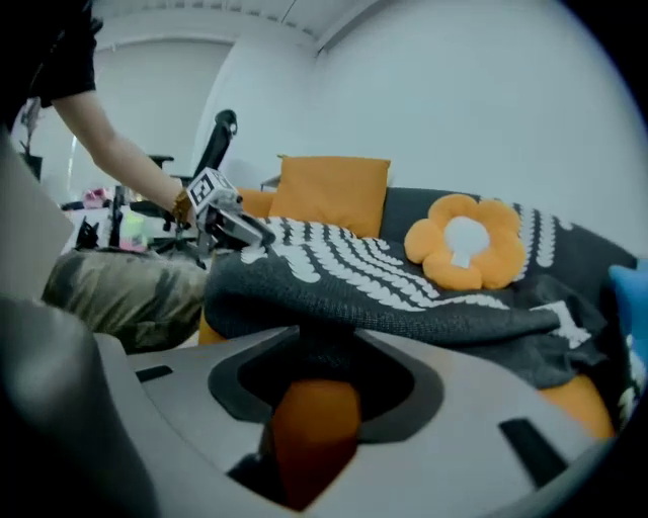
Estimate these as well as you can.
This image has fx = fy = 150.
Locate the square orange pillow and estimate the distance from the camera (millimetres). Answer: (331, 192), 595 millimeters
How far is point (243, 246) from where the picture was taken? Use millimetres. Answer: approx. 264 millimeters
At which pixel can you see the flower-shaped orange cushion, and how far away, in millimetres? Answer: (466, 244), 291 millimeters
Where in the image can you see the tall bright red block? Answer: not found
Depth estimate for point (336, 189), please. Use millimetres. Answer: approx. 592 millimeters
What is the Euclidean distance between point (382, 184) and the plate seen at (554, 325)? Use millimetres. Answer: can't see any plate
